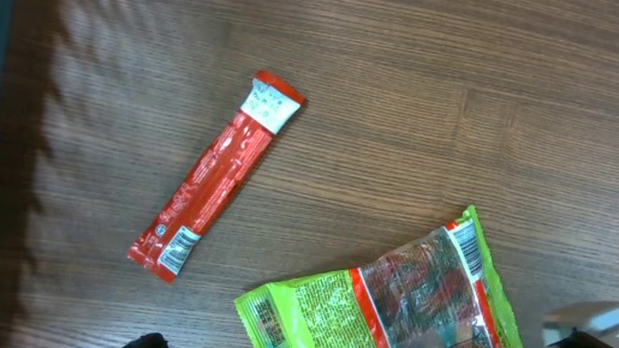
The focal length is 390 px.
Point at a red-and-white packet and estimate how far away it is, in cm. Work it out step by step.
Position in the image: (160, 250)
Edges: (149, 268), (284, 82)
Size in the image = √((284 - 149)² + (268 - 82)²) = 230 px
Real size ≈ 15.2 cm
Depth = focal length × real size / size in the image = 390 × 15.2 / 230 = 25.8 cm
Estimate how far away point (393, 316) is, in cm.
26.2
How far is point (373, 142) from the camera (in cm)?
26.8
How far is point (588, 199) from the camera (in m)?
0.289
